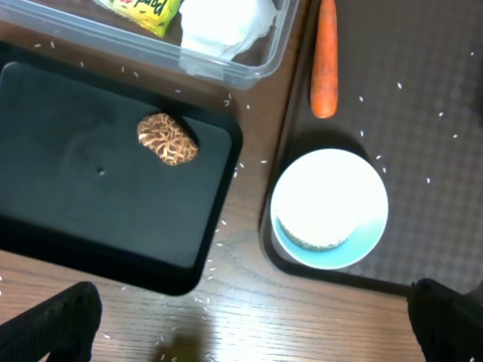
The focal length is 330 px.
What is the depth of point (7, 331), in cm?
6.4
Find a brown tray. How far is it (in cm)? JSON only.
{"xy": [410, 40], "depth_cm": 37.3}
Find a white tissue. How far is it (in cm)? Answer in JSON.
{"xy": [224, 24], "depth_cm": 32.9}
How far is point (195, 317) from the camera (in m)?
0.362
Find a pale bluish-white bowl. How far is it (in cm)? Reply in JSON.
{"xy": [336, 257], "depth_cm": 33.9}
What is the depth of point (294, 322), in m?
0.373
